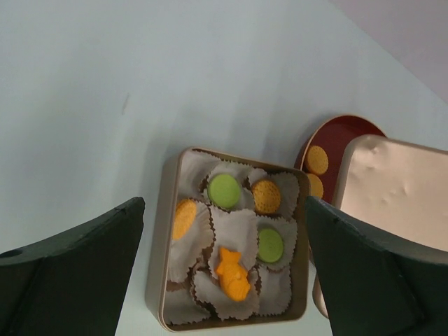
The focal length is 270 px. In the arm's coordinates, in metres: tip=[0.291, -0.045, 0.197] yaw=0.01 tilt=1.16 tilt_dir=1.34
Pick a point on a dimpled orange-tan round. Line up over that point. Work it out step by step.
Dimpled orange-tan round: pixel (185, 208)
Going straight down, the gripper lands at: (147, 216)
Error right in the picture: about 0.031 m
Error up in the picture: about 0.009 m
Picture right, in the arm's axes = (cos(yaw), sin(yaw)) = (cos(0.01), sin(0.01)) = (1.000, 0.010)
Picture up, in the arm's axes = (-sin(yaw), cos(yaw)) = (-0.010, 1.000)
Move = error right * picture right + error up * picture up = 0.031 * (1.000, 0.010) + 0.009 * (-0.010, 1.000) = (0.031, 0.009) m
New position = tip + move = (0.291, -0.045) + (0.031, 0.009) = (0.322, -0.036) m
Distance to move = sqrt(0.031^2 + 0.009^2) = 0.032 m
Lined up to begin with (within 0.02 m)? 0.032 >= 0.02, so no
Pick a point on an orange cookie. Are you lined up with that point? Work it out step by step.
Orange cookie: pixel (316, 159)
Going straight down, the gripper lands at: (147, 216)
Error right in the picture: about 0.255 m
Error up in the picture: about 0.092 m
Picture right, in the arm's axes = (cos(yaw), sin(yaw)) = (cos(0.01), sin(0.01)) = (1.000, 0.010)
Picture up, in the arm's axes = (-sin(yaw), cos(yaw)) = (-0.010, 1.000)
Move = error right * picture right + error up * picture up = 0.255 * (1.000, 0.010) + 0.092 * (-0.010, 1.000) = (0.254, 0.095) m
New position = tip + move = (0.291, -0.045) + (0.254, 0.095) = (0.545, 0.050) m
Distance to move = sqrt(0.254^2 + 0.095^2) = 0.271 m
Lined up (within 0.02 m)? 0.271 >= 0.02, so no
